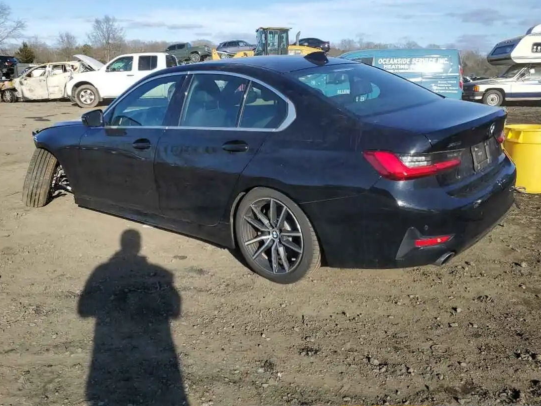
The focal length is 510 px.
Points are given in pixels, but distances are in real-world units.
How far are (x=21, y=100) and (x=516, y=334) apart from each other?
76.1 ft

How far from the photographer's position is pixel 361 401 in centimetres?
258

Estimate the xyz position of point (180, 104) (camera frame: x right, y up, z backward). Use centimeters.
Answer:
(-76, 83, -426)

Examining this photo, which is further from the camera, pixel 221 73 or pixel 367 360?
pixel 221 73

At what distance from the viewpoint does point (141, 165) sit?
4.39 meters

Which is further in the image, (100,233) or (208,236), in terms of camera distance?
(100,233)

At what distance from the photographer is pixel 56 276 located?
4115mm

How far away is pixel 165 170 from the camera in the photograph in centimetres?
419

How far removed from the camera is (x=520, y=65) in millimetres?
19366

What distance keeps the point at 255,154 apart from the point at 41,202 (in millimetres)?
3323

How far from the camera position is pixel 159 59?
18604mm

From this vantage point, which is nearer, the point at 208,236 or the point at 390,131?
the point at 390,131

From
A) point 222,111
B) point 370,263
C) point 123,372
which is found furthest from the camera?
point 222,111

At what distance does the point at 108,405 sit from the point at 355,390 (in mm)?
1280

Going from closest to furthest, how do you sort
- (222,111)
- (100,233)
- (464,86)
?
1. (222,111)
2. (100,233)
3. (464,86)

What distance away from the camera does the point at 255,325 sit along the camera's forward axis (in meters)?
3.32

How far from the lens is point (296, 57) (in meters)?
4.50

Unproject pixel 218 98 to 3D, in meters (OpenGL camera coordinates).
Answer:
(-0.42, 0.83, -4.03)

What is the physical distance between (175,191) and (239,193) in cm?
68

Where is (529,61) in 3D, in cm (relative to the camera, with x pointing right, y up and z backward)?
(961, 527, -1904)

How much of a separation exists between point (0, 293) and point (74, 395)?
5.17 feet

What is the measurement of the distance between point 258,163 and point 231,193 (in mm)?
357

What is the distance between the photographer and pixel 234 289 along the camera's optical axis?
12.5 ft
